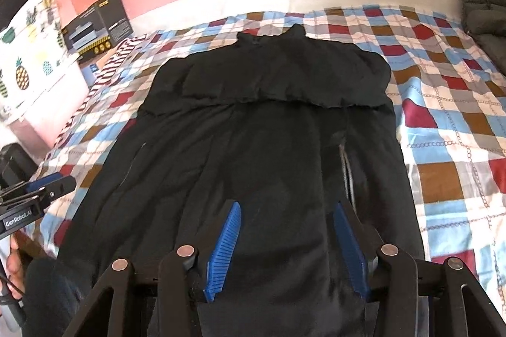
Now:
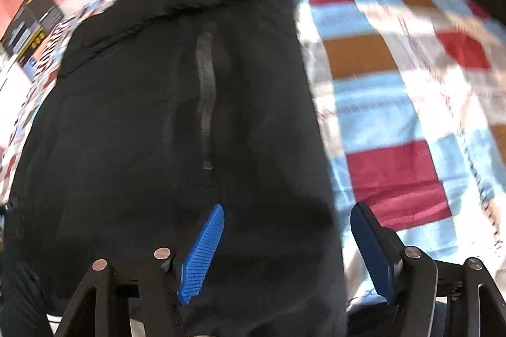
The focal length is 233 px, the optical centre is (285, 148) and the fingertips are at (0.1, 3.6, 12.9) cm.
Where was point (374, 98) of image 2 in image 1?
[448, 220]
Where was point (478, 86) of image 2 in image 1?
out of view
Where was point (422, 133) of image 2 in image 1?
[472, 245]
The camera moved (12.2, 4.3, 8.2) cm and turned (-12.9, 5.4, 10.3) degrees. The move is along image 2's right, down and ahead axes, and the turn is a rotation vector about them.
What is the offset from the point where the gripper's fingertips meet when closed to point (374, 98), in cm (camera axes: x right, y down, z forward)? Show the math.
Same point in image 1: (448, 220)
Lens distortion: too large to triangulate
Depth by eye ≈ 19.1 cm
Right of the camera ≈ 7.8 cm
Down from the camera ≈ -4.3 cm
From the fingertips = (right, down, depth) - fingertips = (7.8, -4.3, 19.1) - (0.1, 3.6, 12.9) = (7.7, -7.9, 6.2) cm
Is that point where the fingertips would close? no
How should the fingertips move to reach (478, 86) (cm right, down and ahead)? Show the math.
Same point in image 1: out of view, so can't triangulate
Depth by eye ≈ 18.1 cm
Right of the camera ≈ 21.0 cm
Down from the camera ≈ -6.7 cm
From the fingertips = (right, down, depth) - fingertips = (21.0, -6.7, 18.1) - (0.1, 3.6, 12.9) = (20.9, -10.3, 5.2) cm
Is that point where the fingertips would close? no
